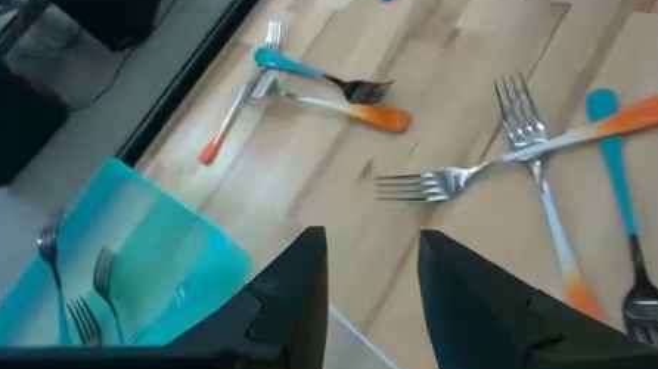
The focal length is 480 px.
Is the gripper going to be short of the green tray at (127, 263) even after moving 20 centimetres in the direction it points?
yes

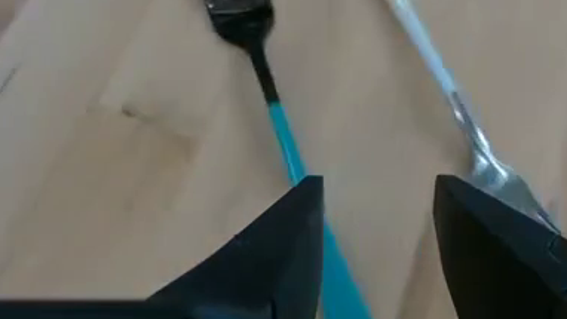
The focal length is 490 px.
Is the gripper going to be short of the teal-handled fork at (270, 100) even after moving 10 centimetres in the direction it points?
no

